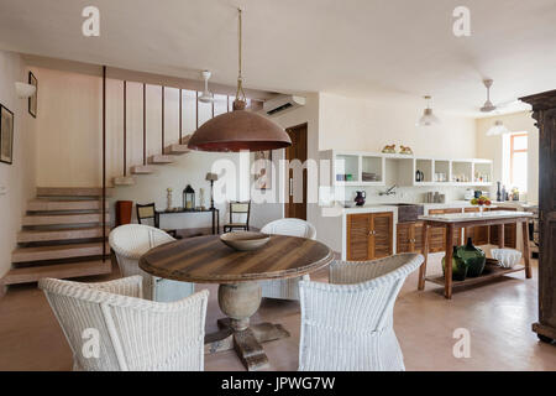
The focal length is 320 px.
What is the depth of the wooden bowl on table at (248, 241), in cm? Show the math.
Edge pixels: (220, 238), (270, 238)
True size ≈ 36.9 cm
Apparent size = 270 − 220 = 50 px
Depth = focal length × true size / apparent size = 320 × 36.9 / 50 = 236.2 cm
